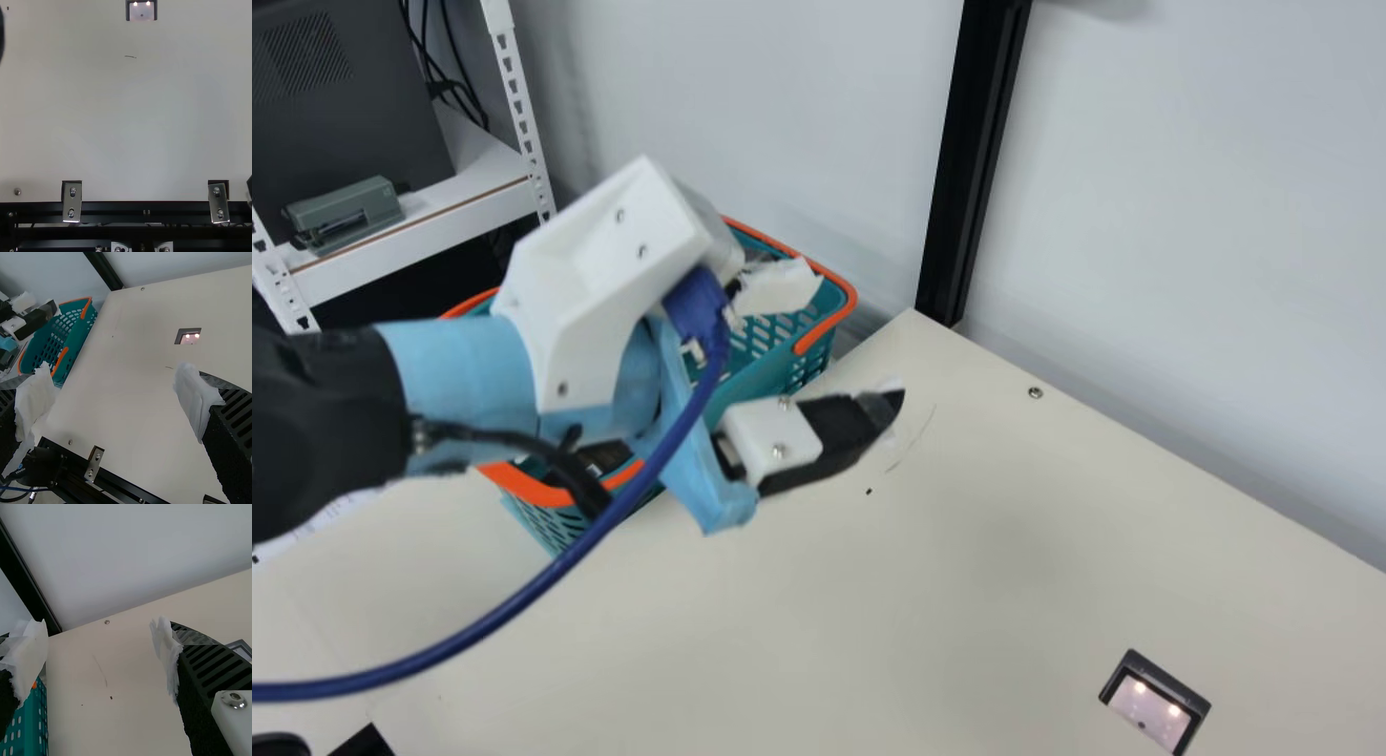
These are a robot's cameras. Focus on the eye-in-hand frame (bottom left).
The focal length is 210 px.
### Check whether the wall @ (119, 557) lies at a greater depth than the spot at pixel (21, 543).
yes

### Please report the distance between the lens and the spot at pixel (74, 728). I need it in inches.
14.6 inches

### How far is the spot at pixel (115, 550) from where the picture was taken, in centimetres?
49.6 centimetres

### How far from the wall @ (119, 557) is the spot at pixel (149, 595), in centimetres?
15.2 centimetres

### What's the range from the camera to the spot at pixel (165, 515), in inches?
18.8 inches

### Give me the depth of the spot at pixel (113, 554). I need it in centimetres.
50.2 centimetres

